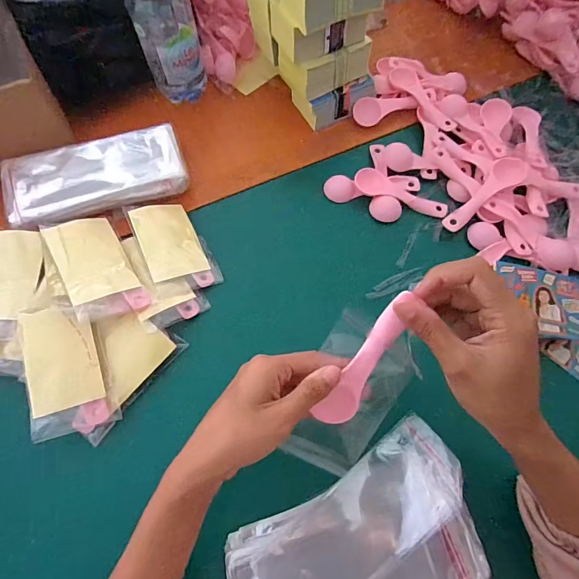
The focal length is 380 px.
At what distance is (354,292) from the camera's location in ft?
1.369

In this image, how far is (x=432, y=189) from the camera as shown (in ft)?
1.523

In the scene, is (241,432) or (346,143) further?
(346,143)

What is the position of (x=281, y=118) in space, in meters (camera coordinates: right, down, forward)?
(-0.010, -0.223, 0.501)

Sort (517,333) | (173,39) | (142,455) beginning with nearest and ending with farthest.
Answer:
(517,333)
(142,455)
(173,39)

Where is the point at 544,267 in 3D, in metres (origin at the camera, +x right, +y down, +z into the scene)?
(0.276, -0.024, 0.414)

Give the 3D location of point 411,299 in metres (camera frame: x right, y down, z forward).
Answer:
(0.076, 0.006, 0.240)

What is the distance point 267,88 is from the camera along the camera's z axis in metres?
0.517

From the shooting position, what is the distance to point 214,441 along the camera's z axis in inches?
9.50

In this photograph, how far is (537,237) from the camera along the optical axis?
427mm

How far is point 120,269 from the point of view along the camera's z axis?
14.78 inches

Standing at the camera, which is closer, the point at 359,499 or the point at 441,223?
the point at 359,499

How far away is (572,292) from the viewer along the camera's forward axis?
382mm

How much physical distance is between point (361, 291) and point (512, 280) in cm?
15.3

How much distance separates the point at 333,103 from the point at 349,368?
358 mm

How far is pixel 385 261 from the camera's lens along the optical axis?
428mm

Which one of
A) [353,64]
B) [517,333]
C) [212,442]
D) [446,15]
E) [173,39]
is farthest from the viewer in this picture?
[446,15]

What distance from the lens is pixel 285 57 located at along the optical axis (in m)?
0.450

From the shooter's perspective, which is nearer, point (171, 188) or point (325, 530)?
point (325, 530)

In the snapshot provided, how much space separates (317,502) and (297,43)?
0.452m

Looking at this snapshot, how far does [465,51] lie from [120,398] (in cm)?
65.1

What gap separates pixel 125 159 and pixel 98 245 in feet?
0.389

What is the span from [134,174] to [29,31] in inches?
7.37
